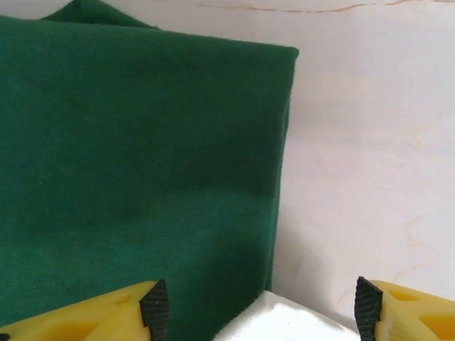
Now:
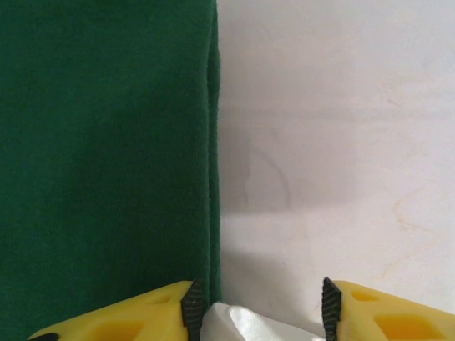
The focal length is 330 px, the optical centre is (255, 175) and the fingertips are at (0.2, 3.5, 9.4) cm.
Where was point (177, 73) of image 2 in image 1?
[266, 114]
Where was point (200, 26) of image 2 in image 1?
[285, 83]
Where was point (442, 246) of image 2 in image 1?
[442, 262]
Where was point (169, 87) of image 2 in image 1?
[259, 124]
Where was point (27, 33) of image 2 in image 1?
[165, 77]
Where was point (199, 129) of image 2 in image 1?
[277, 155]
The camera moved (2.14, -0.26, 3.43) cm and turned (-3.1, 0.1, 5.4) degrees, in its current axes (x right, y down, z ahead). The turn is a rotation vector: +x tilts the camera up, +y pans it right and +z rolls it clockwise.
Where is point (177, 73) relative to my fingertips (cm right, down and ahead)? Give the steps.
In image 1: (266, 114)
Lens distortion: small
Corrected for the turn = (266, 114) rotated by (3.1, -0.1, -5.4) degrees = (259, 95)
Disparity in x = 259 − 177 = 82 px
Pixels from centre = 259 − 255 = 4 px
Depth = (focal length × move right − pixels from centre × move ahead) ÷ disparity = (330 × 2.14 − 4 × 3.43) ÷ 82 = (706.2 − 13.72) ÷ 82 = 692.48 ÷ 82 = 8.4 cm
Right of the camera = (x − centre x) × depth ÷ focal length = (177 − 255) × 8.4 ÷ 330 = -2.0 cm
Down from the camera = (y − centre y) × depth ÷ focal length = (73 − 175) × 8.4 ÷ 330 = -2.6 cm
Offset = (right, down, depth) − fingertips = (-2.0, -2.6, 8.4) − (0.2, 3.5, 9.4) = (-2.2, -6.1, -1.0) cm
Between the fingers? no
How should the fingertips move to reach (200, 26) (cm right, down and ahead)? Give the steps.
In image 1: (285, 83)
Lens distortion: small
Corrected for the turn = (285, 83) rotated by (3.1, -0.1, -5.4) degrees = (275, 61)
Disparity in x = 275 − 200 = 75 px
Pixels from centre = 275 − 255 = 20 px
Depth = (focal length × move right − pixels from centre × move ahead) ÷ disparity = (330 × 2.14 − 20 × 3.43) ÷ 75 = (706.2 − 68.6) ÷ 75 = 637.6 ÷ 75 = 8.5 cm
Right of the camera = (x − centre x) × depth ÷ focal length = (200 − 255) × 8.5 ÷ 330 = -1.4 cm
Down from the camera = (y − centre y) × depth ÷ focal length = (26 − 175) × 8.5 ÷ 330 = -3.8 cm
Offset = (right, down, depth) − fingertips = (-1.4, -3.8, 8.5) − (0.2, 3.5, 9.4) = (-1.6, -7.3, -0.9) cm
Between the fingers? no
